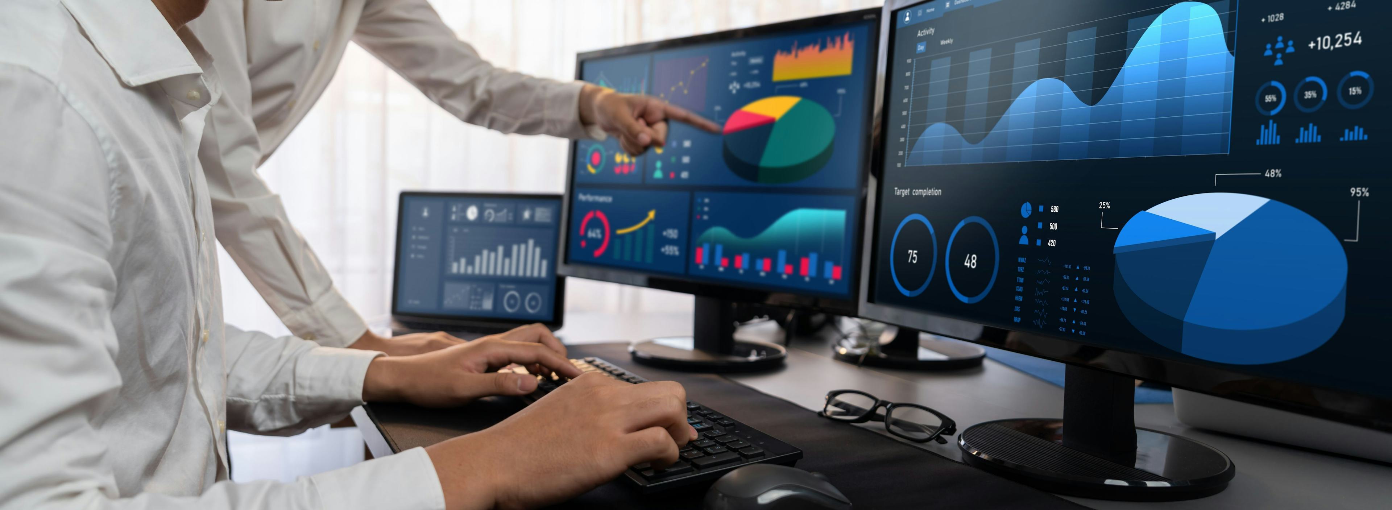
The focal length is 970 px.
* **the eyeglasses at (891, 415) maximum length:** 142 millimeters
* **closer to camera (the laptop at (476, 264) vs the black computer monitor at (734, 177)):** the black computer monitor
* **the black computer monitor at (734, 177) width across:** 542 millimeters
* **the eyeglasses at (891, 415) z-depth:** 1031 millimeters
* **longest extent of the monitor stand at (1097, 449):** 254 millimeters
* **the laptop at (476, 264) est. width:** 287 millimeters
